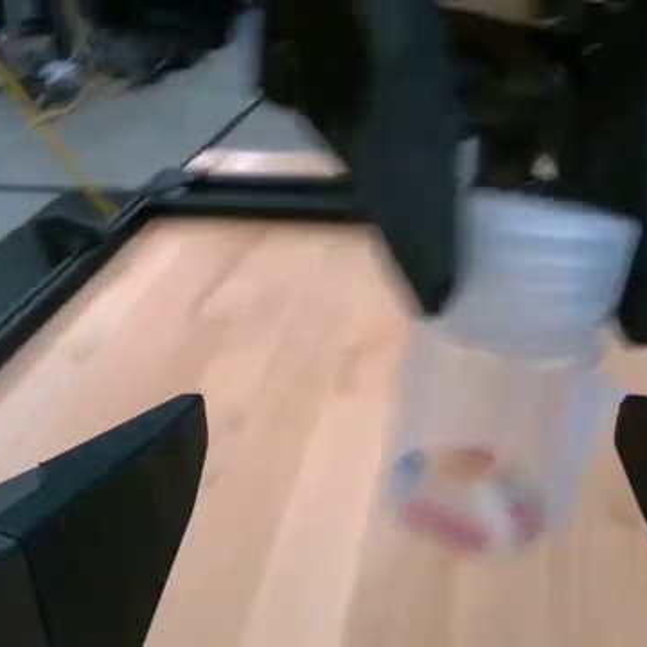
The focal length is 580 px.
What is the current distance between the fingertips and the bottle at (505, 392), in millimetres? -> Estimated at 22 millimetres.
